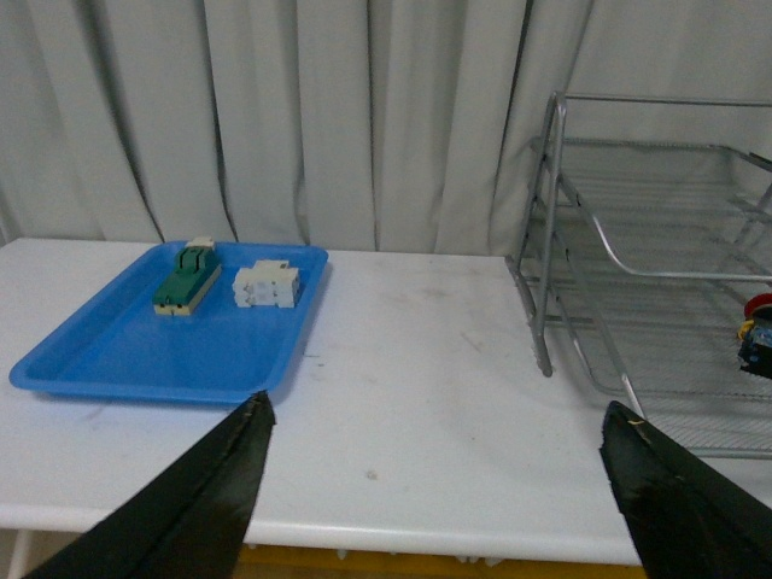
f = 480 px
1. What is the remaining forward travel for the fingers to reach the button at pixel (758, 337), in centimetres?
Something like 22.2 cm.
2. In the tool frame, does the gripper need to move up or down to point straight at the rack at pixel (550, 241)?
For pointing at the rack at pixel (550, 241), the required vertical shift in the gripper's frame is down.
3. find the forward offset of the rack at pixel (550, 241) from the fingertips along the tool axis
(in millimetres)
About 391 mm along the axis.
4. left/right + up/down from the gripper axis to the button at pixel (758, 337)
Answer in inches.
Move the gripper 10.9 in to the right and 5.5 in down.
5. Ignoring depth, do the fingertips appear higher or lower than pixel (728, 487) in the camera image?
The fingertips are higher in the camera image.
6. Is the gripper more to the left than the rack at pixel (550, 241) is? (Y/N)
Y
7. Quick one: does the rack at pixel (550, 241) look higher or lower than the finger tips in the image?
In the image, the rack at pixel (550, 241) appears higher than the finger tips.
